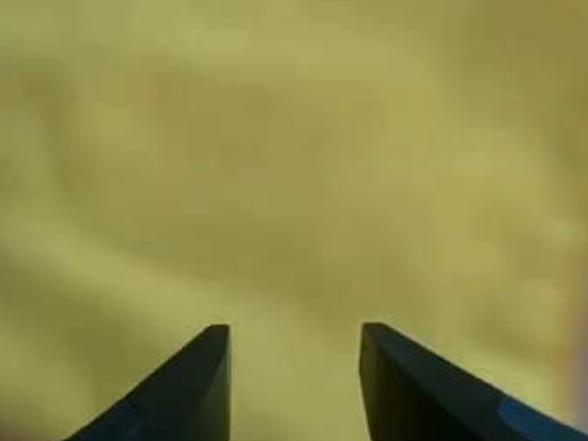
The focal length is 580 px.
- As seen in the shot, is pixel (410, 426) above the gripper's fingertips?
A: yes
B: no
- B: no
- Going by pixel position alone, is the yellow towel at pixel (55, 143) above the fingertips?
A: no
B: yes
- B: yes
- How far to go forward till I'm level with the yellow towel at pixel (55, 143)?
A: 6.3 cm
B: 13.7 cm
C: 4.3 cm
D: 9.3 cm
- A: 6.3 cm
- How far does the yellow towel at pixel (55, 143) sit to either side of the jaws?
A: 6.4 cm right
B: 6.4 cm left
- B: 6.4 cm left
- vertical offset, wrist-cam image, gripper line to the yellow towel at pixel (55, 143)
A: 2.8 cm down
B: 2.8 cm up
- B: 2.8 cm up
